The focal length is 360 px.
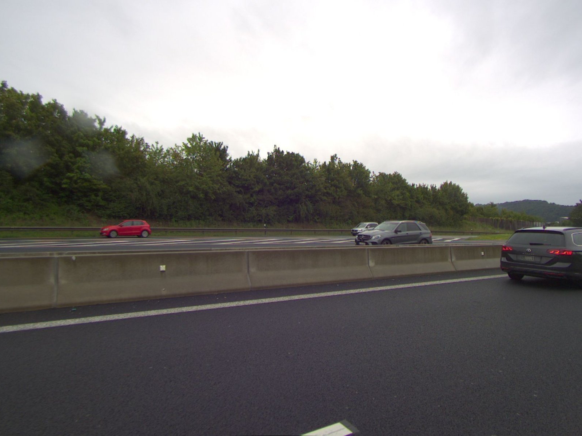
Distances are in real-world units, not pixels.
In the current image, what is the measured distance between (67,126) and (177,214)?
1330 cm

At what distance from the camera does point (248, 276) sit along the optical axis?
7600 mm

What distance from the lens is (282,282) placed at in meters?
7.98

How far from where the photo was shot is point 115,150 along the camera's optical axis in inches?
1466

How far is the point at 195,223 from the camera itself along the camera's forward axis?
40350 mm

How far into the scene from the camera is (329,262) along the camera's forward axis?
351 inches

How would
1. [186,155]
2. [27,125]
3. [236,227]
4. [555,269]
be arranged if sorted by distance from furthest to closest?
1. [186,155]
2. [236,227]
3. [27,125]
4. [555,269]

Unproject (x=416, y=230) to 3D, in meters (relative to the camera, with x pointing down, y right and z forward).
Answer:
(0.67, 7.15, 20.73)

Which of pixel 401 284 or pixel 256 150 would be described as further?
pixel 256 150

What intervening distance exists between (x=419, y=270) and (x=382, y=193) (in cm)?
5857

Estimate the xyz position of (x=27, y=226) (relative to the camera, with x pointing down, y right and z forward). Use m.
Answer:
(0.68, -20.55, 27.13)

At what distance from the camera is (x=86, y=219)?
1298 inches

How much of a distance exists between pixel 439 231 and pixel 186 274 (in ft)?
60.8

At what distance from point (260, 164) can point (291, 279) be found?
142ft

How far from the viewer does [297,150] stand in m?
55.5

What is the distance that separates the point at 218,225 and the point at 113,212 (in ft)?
34.5

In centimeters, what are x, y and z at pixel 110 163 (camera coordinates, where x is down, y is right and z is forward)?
(-594, -2059, 4001)

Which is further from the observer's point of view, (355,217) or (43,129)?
(355,217)

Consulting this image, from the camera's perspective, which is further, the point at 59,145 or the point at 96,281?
the point at 59,145

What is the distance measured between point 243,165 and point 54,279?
42374 mm

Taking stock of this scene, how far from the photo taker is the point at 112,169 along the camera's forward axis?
36.8 metres

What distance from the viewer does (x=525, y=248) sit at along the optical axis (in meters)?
8.56

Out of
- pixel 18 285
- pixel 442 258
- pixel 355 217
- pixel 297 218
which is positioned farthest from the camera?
pixel 355 217
